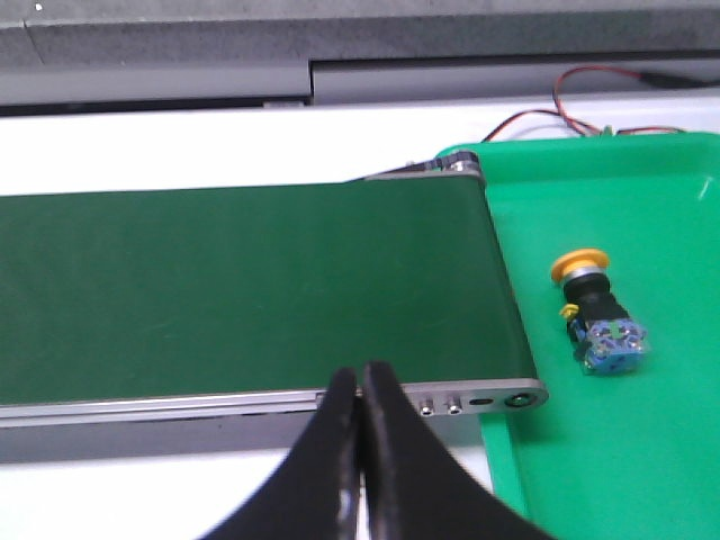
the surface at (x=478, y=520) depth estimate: 62 millimeters
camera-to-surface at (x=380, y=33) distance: 464 millimeters
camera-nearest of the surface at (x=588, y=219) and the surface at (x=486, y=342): The surface at (x=486, y=342)
